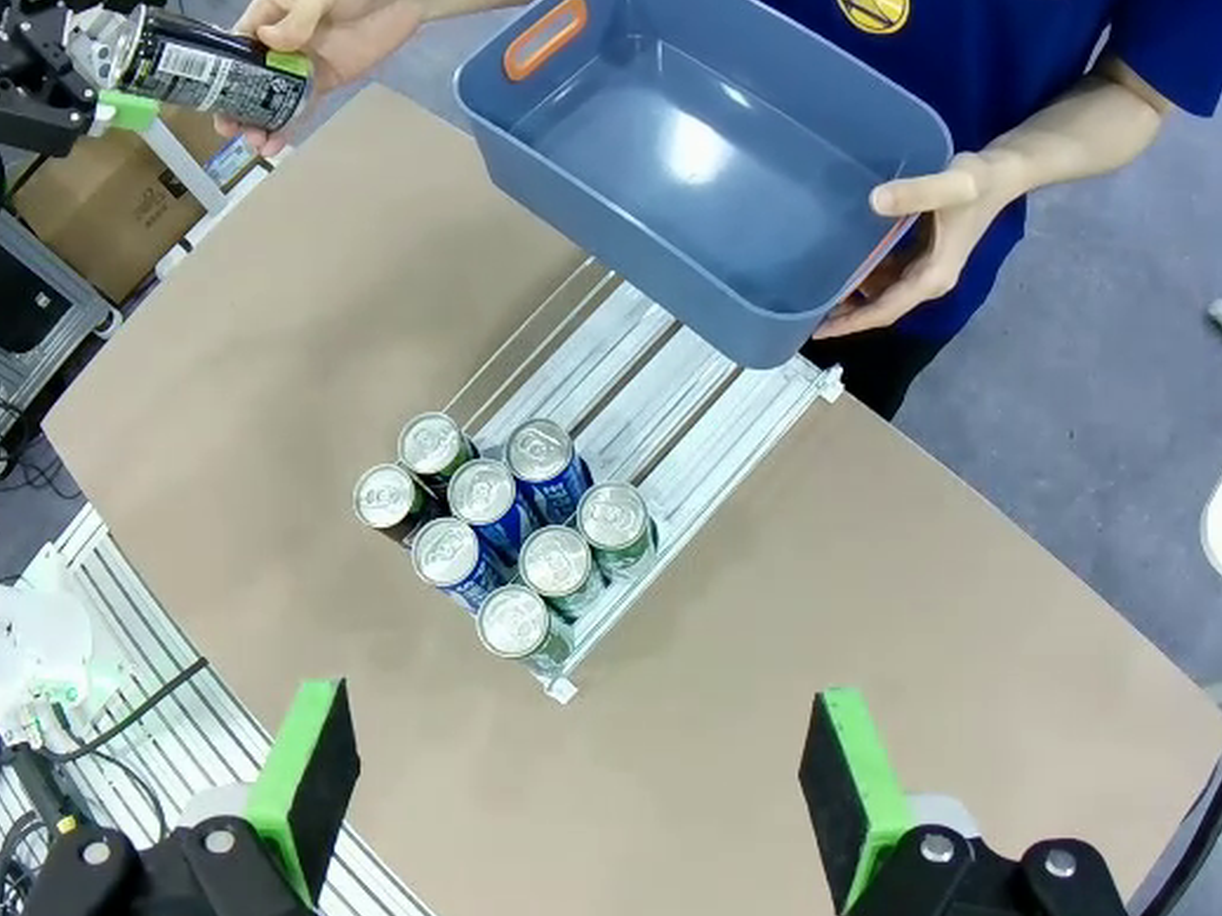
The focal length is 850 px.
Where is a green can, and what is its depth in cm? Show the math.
Location: (618, 523)
Edges: (588, 545), (649, 514)
Size in pixels = √((649 - 588)² + (545 - 514)²) = 68 px
True size ≈ 4.9 cm
Depth = focal length · true size / size in pixels = 850 · 4.9 / 68 = 61.2 cm
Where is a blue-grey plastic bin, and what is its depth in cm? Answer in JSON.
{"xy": [679, 128], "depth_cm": 59.5}
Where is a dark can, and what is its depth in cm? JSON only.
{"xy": [177, 60], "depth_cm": 39.9}
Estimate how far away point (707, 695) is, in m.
0.69
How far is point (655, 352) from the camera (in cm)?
79.2
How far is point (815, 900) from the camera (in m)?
0.62
